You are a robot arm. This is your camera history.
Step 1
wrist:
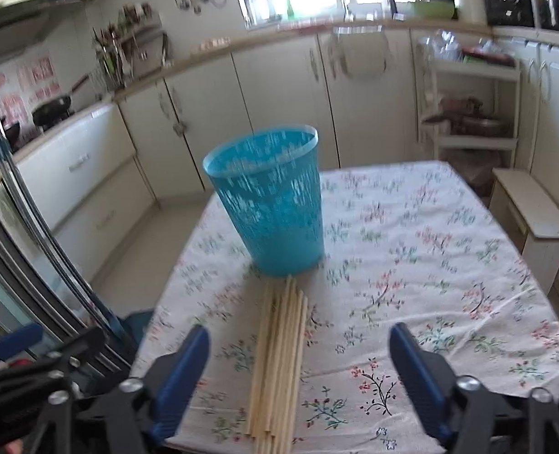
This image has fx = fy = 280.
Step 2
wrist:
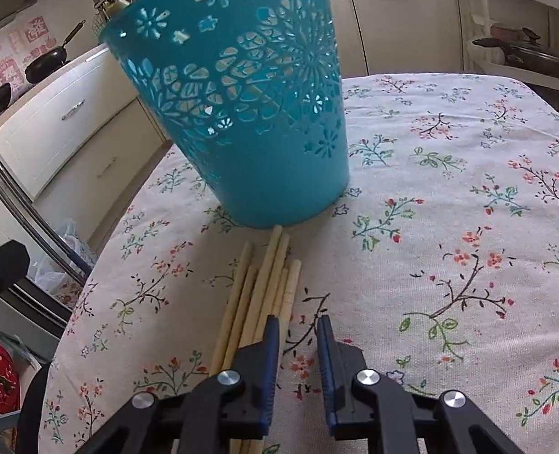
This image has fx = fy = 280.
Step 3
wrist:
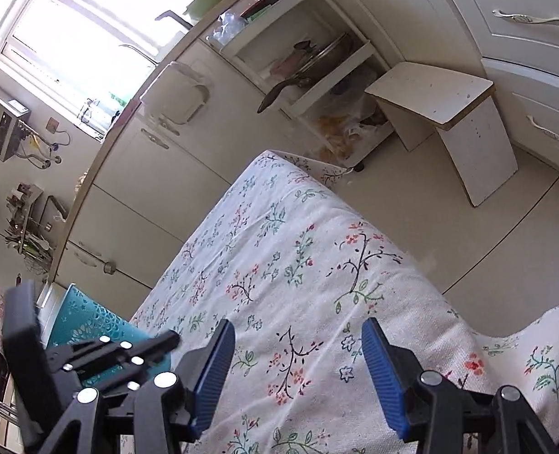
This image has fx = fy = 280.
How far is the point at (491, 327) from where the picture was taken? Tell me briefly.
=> 39.9 cm, roughly.
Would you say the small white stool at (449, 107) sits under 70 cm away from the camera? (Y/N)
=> Y
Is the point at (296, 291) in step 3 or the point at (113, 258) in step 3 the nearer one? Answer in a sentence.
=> The point at (296, 291) in step 3 is closer to the camera.
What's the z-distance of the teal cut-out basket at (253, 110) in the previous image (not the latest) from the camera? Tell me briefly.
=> About 12.3 cm.
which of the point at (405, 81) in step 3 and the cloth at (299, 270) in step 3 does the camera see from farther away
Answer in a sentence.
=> That would be the point at (405, 81) in step 3.
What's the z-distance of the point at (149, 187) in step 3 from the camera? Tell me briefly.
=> Roughly 110.1 cm from the viewpoint.
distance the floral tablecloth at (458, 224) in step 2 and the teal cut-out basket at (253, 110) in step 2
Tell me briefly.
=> Around 13.0 cm, point to point.
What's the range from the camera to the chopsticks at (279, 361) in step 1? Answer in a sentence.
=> That's 25.5 cm.
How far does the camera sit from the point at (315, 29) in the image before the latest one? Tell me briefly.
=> Depth: 10.9 cm.
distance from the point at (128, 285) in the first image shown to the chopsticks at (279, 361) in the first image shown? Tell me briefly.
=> About 114.8 cm.
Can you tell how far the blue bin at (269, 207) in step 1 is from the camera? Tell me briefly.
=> Depth: 28.7 cm.
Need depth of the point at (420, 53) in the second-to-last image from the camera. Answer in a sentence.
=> Its depth is about 76.0 cm.
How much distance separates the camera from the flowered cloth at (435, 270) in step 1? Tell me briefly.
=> Roughly 29.6 cm.
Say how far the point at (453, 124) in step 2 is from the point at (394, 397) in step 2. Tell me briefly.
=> roughly 24.1 cm
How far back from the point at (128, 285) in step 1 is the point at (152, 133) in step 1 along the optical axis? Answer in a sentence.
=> The point at (152, 133) in step 1 is farther by 18.1 cm.
